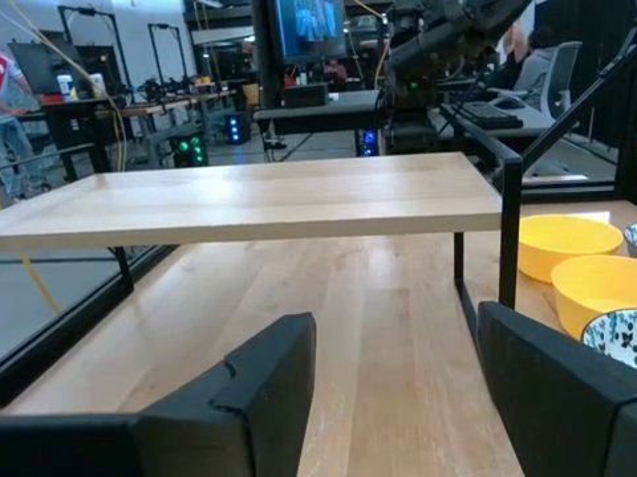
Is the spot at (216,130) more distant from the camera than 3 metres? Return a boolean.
true
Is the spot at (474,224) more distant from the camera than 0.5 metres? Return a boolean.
false
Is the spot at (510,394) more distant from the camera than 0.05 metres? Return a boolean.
true
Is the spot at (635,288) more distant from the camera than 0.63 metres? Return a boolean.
false
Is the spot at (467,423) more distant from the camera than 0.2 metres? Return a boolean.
true
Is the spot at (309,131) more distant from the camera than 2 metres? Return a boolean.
false
